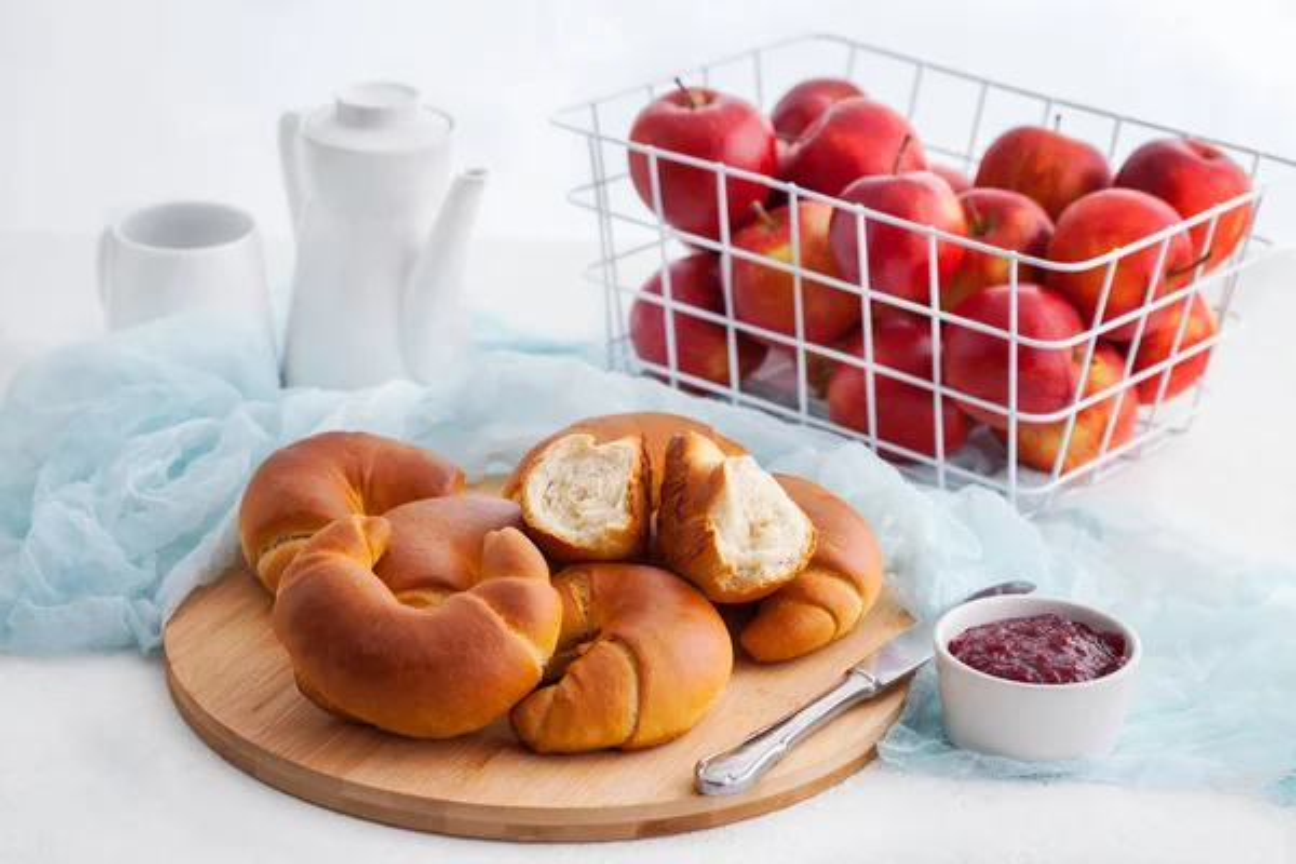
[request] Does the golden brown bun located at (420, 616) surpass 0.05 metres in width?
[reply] Yep
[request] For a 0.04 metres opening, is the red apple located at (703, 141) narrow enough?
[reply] Nope
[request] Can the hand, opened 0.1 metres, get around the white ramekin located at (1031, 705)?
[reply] Yep
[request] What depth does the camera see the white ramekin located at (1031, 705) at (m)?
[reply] That's 1.27 metres.
